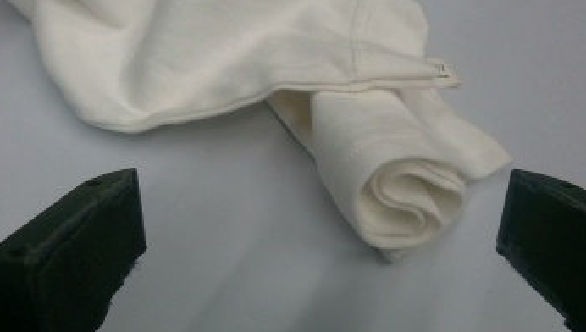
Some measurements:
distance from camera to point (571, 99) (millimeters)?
219
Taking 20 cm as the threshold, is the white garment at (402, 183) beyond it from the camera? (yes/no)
no
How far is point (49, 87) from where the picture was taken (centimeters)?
17.3
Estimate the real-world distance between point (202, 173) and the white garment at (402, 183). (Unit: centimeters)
8.3
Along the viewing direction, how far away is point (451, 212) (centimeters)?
15.4
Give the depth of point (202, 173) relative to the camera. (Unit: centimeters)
15.9
